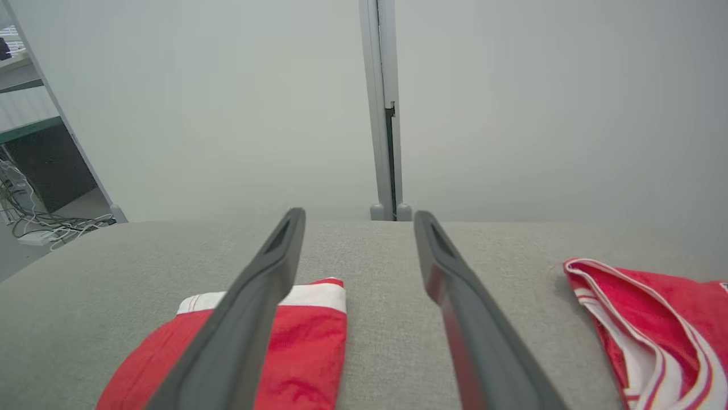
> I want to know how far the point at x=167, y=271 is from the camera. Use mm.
380mm
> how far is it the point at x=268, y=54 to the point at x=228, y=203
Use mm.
459mm
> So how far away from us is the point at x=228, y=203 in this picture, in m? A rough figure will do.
0.86m
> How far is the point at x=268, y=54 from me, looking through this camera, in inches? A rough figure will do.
25in
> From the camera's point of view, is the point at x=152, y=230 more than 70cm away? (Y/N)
N
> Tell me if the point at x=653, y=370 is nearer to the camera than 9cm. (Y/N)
N
